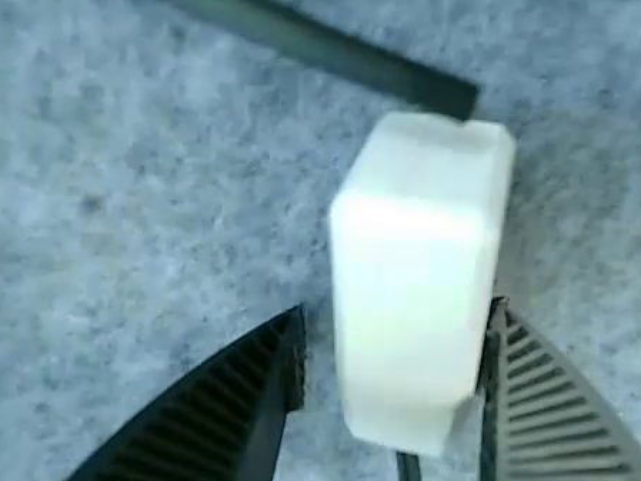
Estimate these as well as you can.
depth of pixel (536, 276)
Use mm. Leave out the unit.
123

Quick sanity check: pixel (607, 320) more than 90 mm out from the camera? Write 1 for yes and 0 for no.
1

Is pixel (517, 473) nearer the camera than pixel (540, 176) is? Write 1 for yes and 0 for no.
1

